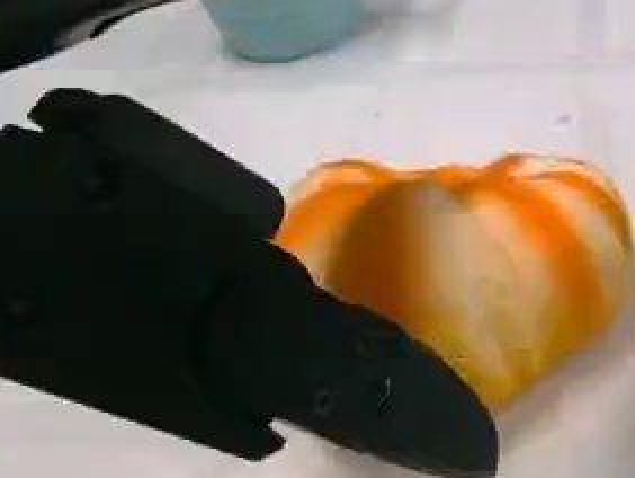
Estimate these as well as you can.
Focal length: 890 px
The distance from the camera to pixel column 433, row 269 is 20.7cm.
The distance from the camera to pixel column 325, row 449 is 23.0cm.
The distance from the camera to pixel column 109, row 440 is 25.1cm.
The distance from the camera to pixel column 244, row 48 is 40.5cm.
